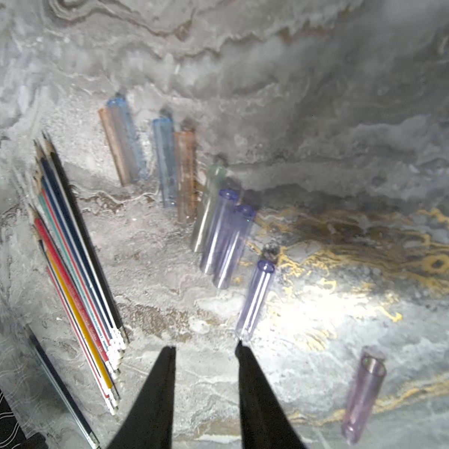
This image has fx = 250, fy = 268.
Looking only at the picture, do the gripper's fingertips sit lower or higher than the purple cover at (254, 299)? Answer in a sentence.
The gripper's fingertips are lower in the picture.

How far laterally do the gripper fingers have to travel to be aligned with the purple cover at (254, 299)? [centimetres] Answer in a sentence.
Lining my fingers up with the purple cover at (254, 299) takes a sideways move of 2.4 centimetres right.

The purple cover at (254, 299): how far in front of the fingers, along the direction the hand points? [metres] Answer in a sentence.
Projected onto the approach axis, the distance from the fingertips to the purple cover at (254, 299) comes to 0.047 metres.

